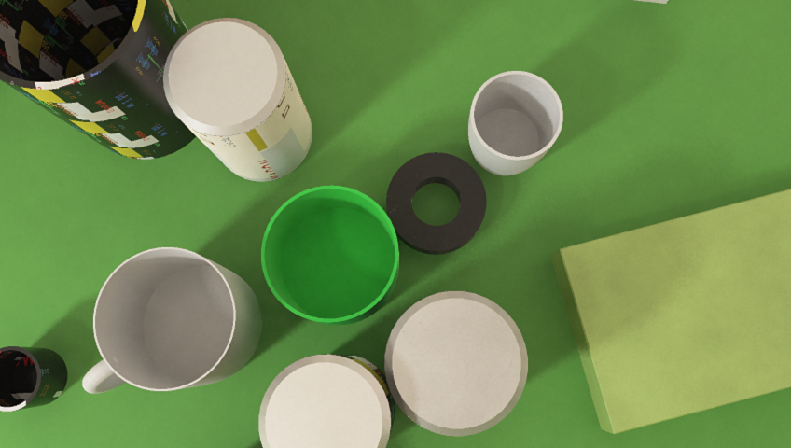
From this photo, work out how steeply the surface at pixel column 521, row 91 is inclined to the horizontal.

87 degrees

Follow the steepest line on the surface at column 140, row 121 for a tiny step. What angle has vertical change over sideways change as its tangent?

89 degrees

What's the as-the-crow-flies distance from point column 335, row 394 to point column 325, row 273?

14.0 cm

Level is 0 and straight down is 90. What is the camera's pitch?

81 degrees

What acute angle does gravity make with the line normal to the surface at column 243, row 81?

0 degrees

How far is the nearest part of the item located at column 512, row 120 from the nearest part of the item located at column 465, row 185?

0.6 cm

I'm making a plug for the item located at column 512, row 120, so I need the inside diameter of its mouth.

5.1 cm

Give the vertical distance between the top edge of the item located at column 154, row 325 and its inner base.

7.9 cm

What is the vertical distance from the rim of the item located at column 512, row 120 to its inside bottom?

5.7 cm

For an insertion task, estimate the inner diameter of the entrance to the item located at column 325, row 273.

7.6 cm

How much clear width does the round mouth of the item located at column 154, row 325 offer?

7.7 cm

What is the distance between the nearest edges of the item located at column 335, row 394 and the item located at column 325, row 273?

1.8 cm

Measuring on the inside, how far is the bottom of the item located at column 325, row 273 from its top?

5.9 cm

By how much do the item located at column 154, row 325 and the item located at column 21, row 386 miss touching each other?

3.2 cm

